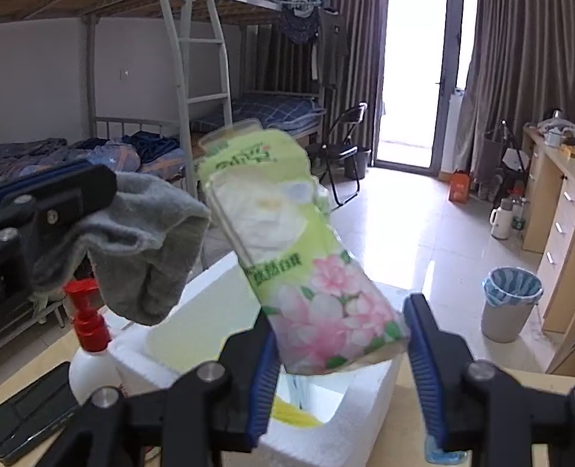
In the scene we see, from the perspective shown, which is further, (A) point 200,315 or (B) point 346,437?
(A) point 200,315

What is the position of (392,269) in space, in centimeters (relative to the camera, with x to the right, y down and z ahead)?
(57.6, 20.7, 197.0)

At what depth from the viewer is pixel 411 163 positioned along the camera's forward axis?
3484 mm

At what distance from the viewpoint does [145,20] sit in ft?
7.725

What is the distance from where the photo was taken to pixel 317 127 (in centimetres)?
340.2

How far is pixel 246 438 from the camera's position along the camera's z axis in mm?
69

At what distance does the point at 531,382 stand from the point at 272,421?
1.168 ft

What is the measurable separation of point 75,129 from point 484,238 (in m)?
2.919

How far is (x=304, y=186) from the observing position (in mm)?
120

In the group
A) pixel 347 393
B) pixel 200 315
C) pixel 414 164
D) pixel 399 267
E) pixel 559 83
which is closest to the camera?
pixel 347 393

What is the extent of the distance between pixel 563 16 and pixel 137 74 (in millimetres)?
3646

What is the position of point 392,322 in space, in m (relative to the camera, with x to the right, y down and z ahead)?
(0.030, 0.026, 0.101)

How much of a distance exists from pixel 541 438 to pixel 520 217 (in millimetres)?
2609

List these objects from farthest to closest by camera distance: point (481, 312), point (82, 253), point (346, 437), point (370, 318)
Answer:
point (481, 312)
point (346, 437)
point (82, 253)
point (370, 318)

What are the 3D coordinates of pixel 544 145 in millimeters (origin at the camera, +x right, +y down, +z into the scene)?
(1594, -542, 1832)

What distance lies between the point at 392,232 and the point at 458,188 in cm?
91.8

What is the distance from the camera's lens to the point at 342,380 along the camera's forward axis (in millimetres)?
336

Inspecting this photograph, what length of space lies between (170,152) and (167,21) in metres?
0.665

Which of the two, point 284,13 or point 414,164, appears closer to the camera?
point 284,13

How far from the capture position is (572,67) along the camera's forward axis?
221.0 cm

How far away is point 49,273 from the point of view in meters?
0.123

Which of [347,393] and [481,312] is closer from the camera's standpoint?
[347,393]

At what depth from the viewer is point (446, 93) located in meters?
3.056
